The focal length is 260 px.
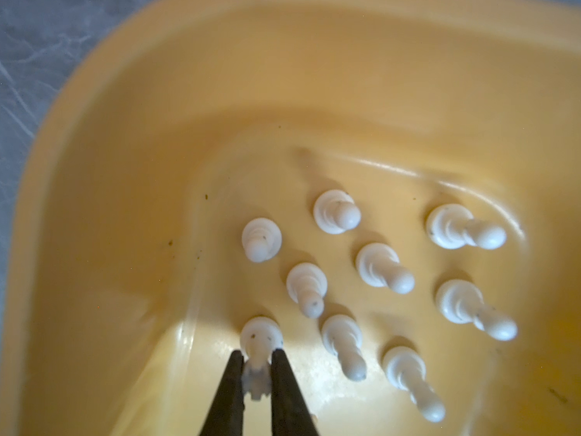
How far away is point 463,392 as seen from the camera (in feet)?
0.389

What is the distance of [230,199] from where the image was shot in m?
0.103

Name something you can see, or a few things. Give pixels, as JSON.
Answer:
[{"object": "yellow tray", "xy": [177, 108]}]

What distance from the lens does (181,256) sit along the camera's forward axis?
0.101m

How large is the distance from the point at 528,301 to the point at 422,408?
5.8cm

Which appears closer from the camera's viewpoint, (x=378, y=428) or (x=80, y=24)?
(x=80, y=24)

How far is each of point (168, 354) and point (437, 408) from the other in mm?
102

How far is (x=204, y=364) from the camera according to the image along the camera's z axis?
11.1 cm

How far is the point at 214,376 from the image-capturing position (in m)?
0.112

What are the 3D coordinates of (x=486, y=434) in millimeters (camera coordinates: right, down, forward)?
(79, 83, 119)

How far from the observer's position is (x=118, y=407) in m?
0.084

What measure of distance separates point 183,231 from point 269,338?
2.07 inches

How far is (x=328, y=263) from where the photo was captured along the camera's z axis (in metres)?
0.108

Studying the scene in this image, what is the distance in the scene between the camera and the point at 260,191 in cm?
10.3

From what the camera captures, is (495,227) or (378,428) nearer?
(495,227)

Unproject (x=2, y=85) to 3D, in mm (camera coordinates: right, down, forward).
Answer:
(-124, -53, 96)

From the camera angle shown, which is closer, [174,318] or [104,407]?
[104,407]

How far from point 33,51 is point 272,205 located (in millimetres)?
117
